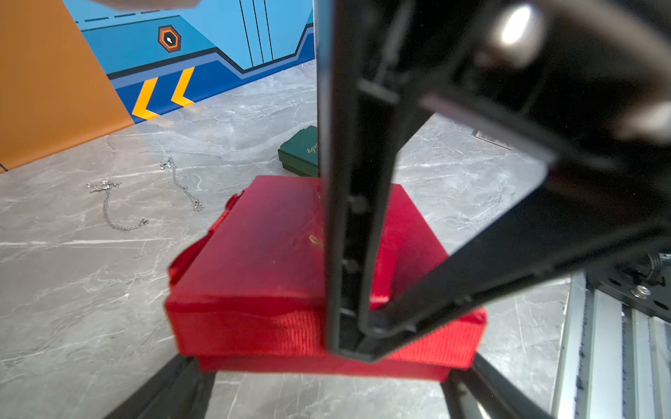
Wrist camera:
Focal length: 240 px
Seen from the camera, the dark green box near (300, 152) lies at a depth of thirty-five centimetres.
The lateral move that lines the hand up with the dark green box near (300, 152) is four centimetres to the left.
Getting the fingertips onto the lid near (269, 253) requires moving two centimetres to the left, four centimetres up and zero centimetres back.
